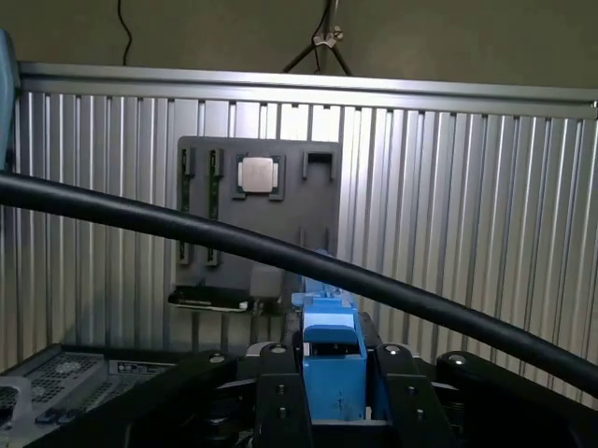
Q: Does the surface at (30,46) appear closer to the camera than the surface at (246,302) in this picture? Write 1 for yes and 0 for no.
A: 0
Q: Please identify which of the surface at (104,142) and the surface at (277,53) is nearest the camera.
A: The surface at (104,142).
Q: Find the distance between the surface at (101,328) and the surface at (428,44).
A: 136.6 cm.
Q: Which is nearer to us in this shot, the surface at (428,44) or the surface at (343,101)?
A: The surface at (343,101).
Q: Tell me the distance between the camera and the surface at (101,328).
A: 49.0 cm.
